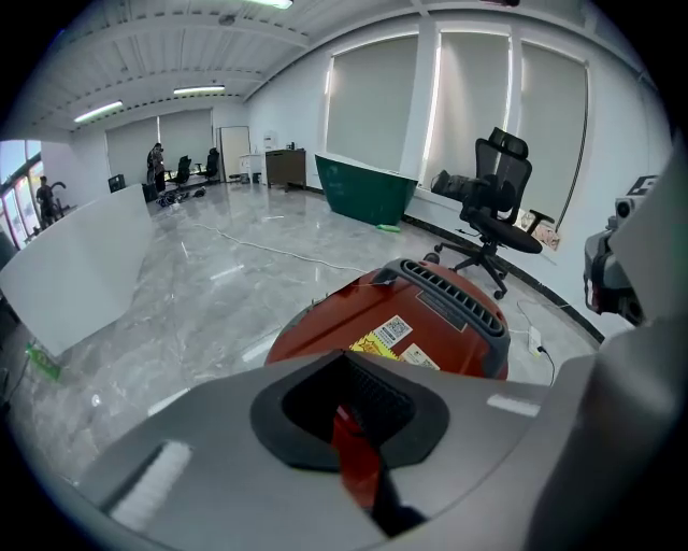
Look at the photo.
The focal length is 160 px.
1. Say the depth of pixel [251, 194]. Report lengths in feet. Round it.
8 feet
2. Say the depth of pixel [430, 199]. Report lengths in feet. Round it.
5 feet
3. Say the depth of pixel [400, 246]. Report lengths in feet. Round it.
4 feet
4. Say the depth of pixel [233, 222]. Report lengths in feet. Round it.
5 feet
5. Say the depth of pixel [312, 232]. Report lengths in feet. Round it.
4 feet
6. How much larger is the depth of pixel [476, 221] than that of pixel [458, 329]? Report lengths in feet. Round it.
2 feet
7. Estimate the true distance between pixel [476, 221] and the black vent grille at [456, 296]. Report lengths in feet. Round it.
3 feet
